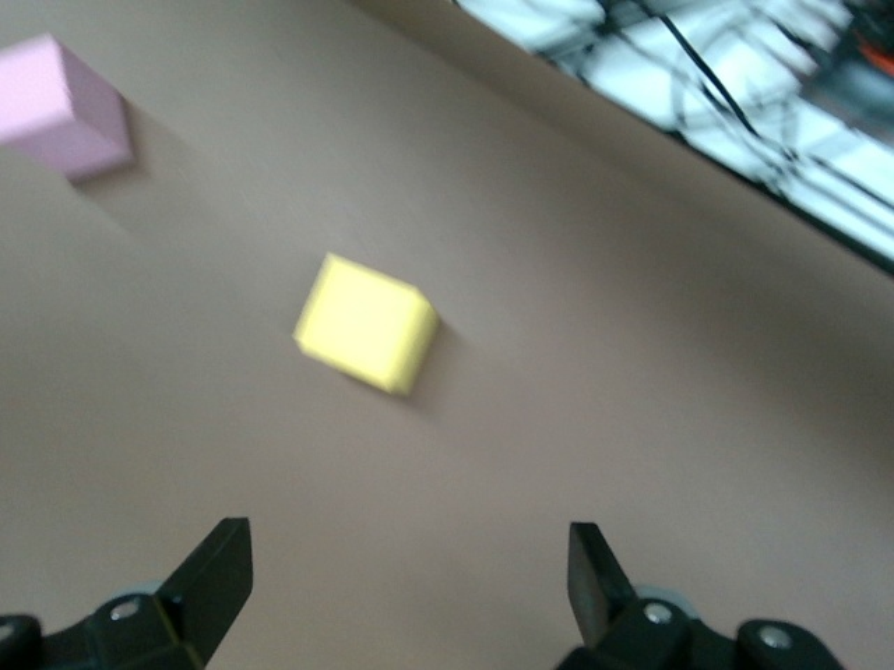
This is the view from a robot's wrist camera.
* **left/right shift for the block at (63,119):** left: 10.1 inches
* **the block at (63,119) depth:** 14.6 inches
* **Wrist image vertical direction from the gripper's centerline for the block at (63,119):** up
